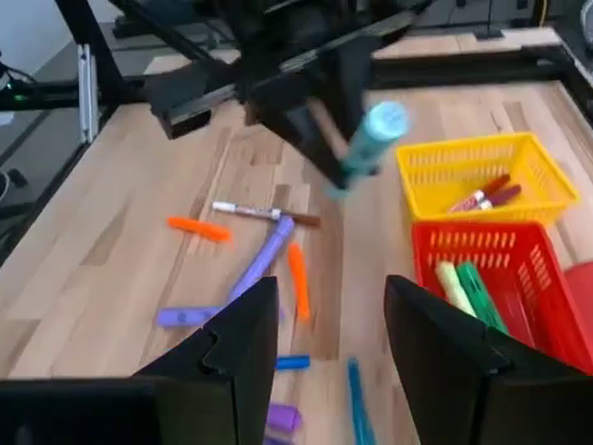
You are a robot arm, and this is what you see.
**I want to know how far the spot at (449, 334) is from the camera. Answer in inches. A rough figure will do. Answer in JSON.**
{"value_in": 3}

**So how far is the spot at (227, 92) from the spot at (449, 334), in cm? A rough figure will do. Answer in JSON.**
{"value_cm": 20}

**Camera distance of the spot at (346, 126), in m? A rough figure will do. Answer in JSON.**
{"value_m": 0.25}

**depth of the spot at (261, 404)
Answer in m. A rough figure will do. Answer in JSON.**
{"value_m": 0.08}

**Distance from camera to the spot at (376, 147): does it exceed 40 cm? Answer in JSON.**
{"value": false}

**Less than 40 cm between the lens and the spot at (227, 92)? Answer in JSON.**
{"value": true}

